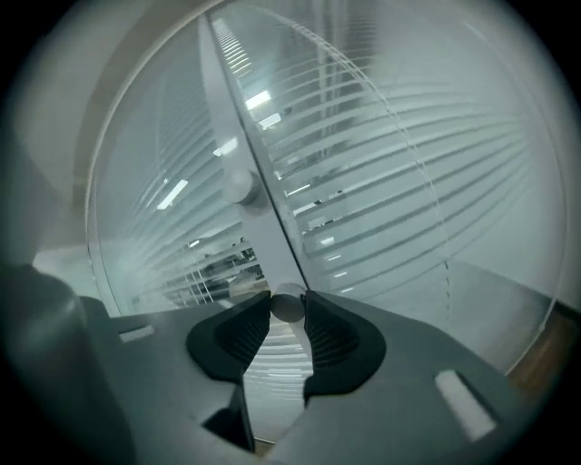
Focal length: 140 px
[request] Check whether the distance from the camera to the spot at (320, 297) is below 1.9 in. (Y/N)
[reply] N.
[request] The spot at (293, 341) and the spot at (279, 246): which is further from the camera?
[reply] The spot at (293, 341).
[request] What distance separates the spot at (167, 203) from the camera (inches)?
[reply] ~7.1 in.
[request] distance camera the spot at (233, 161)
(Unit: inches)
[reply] ~4.4 in.
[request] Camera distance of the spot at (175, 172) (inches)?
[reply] ~6.5 in.
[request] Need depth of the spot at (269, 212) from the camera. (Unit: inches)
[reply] ~4.4 in.
